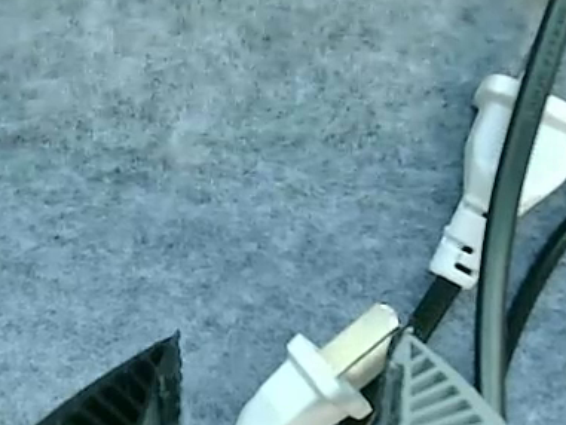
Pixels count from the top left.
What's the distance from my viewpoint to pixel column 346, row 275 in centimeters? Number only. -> 15.7
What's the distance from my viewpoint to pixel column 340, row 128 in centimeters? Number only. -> 16.2
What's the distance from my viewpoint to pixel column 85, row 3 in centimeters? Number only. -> 16.0
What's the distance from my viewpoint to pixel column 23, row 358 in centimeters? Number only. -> 14.8
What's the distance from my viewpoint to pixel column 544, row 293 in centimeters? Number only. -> 16.0
